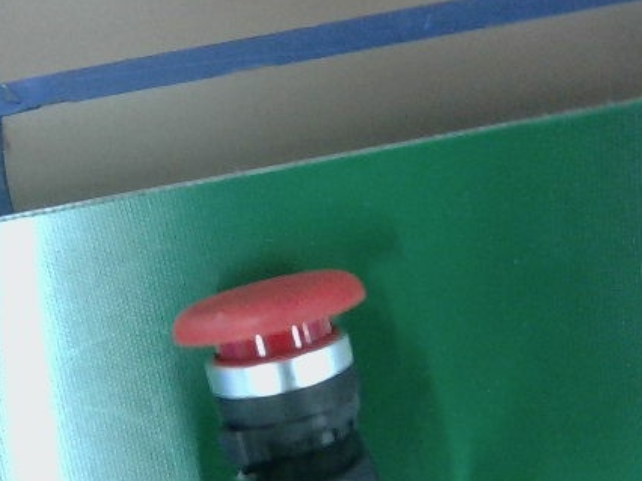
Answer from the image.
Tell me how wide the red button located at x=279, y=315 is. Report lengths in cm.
1.7 centimetres
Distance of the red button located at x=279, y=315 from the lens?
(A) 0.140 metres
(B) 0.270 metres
(A) 0.140 metres
